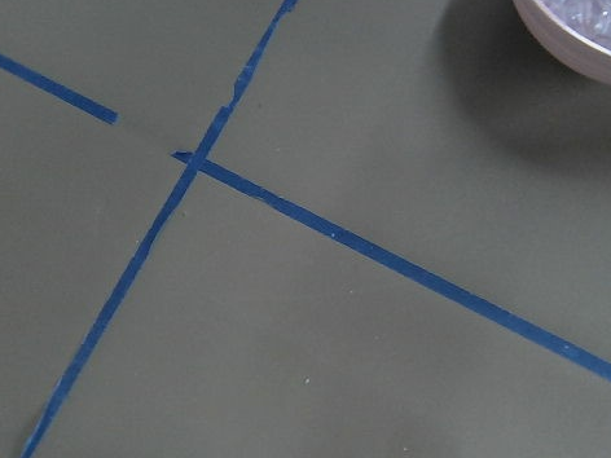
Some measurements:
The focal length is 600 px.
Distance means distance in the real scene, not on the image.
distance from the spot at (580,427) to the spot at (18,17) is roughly 50.2cm
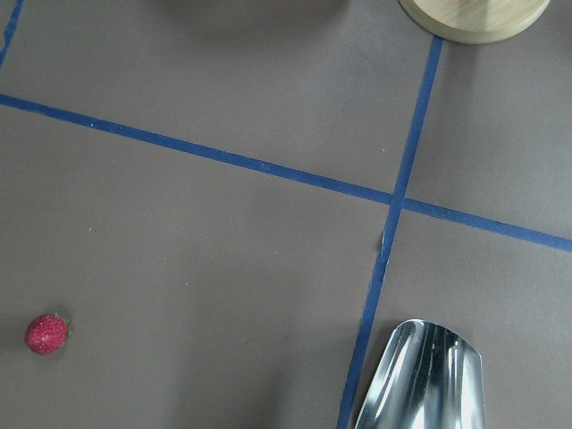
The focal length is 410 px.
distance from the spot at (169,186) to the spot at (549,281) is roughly 33.8cm
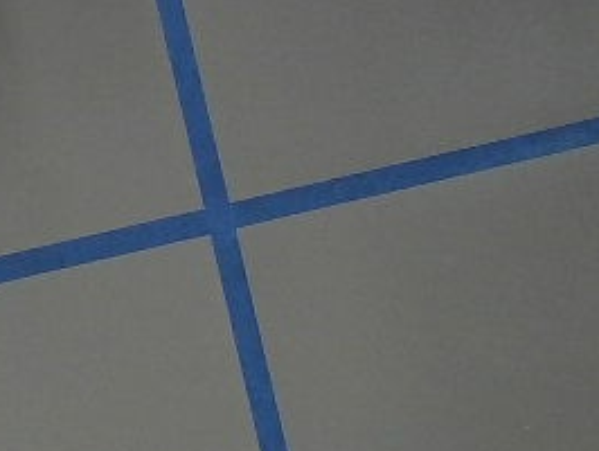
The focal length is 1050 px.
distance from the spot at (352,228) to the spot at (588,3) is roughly 12.7cm
